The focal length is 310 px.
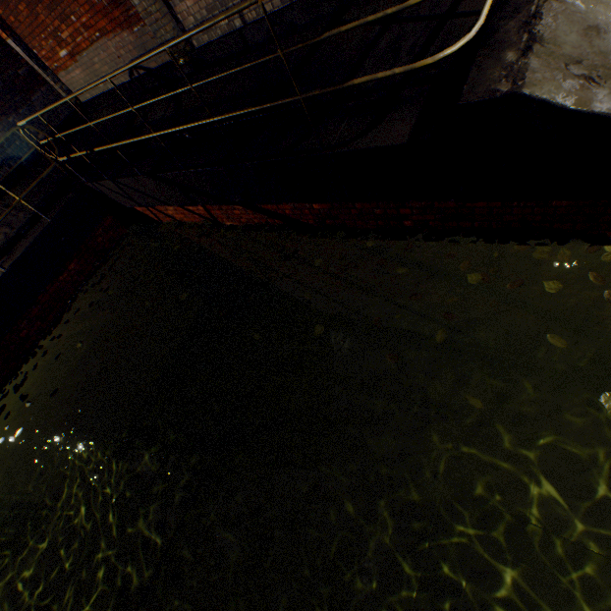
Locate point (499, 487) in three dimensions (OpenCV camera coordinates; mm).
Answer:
(3242, 3031, 5239)

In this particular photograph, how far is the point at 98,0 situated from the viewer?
5450 millimetres

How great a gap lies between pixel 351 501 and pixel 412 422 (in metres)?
1.99

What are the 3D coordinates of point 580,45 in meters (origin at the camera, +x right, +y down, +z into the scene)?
(2.07, -1.95, 2.36)

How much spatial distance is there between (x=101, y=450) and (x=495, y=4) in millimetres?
11687

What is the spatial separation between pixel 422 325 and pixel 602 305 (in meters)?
2.67

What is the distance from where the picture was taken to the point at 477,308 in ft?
15.6

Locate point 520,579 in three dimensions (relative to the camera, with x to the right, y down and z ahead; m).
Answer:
(3.27, 4.15, 4.78)

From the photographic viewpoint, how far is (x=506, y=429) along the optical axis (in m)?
5.42

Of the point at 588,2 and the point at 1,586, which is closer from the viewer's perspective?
the point at 588,2

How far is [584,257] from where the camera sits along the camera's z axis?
3.18 m

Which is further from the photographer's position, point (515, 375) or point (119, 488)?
point (119, 488)

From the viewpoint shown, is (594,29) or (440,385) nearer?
(594,29)

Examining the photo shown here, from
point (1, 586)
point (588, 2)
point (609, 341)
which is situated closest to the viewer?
point (588, 2)

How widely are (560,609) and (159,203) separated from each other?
359 inches

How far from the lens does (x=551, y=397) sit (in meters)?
5.18

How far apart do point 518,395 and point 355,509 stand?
12.2ft

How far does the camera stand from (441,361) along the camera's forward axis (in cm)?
614

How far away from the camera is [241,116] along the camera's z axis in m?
4.55

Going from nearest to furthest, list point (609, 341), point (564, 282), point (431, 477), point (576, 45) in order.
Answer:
point (576, 45) < point (564, 282) < point (609, 341) < point (431, 477)

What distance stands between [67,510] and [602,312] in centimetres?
1288

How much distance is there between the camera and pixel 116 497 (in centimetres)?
808

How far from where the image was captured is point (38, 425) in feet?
22.2
